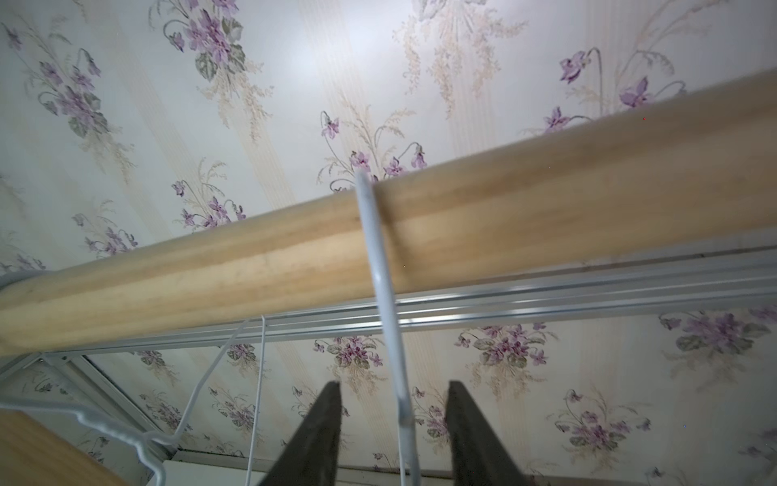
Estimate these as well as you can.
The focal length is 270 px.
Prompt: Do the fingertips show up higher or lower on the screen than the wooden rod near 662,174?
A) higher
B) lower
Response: B) lower

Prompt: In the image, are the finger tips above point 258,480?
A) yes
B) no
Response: A) yes

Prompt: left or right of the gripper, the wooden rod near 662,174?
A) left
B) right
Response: B) right

